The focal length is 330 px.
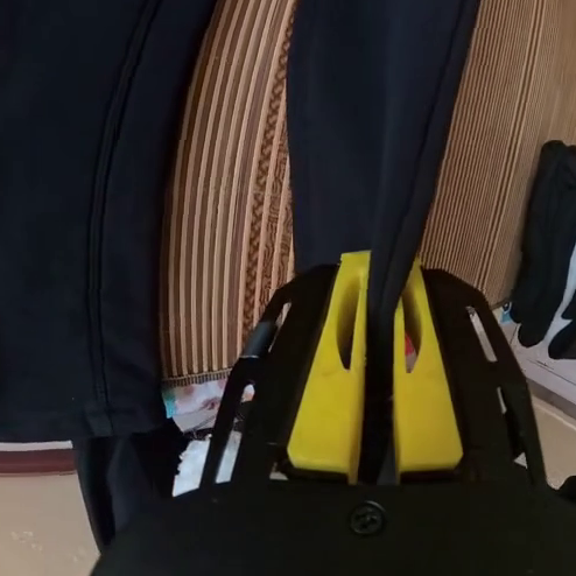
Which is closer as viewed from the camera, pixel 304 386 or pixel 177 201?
pixel 304 386

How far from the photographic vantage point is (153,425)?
191 millimetres

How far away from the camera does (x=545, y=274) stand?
367 millimetres

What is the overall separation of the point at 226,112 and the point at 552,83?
1.406 ft

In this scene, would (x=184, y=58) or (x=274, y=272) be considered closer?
(x=184, y=58)

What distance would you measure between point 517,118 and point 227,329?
0.379 meters

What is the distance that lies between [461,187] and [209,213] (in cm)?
24.6

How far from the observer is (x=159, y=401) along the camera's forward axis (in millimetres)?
193

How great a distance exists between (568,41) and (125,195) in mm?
569

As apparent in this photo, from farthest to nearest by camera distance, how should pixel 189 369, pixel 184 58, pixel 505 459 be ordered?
pixel 189 369 > pixel 184 58 > pixel 505 459

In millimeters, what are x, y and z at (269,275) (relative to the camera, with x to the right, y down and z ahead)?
(-13, -8, 229)

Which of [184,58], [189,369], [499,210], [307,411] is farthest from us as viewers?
[499,210]

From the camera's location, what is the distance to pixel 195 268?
206mm

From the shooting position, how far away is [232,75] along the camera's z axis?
0.553 feet

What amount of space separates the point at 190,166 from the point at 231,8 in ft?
0.312

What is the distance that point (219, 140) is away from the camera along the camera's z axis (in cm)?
18.2

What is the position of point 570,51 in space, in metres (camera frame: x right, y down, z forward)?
(0.389, -0.352, 0.275)

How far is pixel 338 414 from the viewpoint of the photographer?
0.232 feet

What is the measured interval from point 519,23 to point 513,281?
1.199ft

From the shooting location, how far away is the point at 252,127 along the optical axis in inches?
7.35

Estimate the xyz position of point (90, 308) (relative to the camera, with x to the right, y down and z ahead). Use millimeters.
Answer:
(-107, 12, 166)

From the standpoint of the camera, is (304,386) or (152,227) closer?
(304,386)

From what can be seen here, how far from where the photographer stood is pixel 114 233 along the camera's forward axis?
0.160 meters
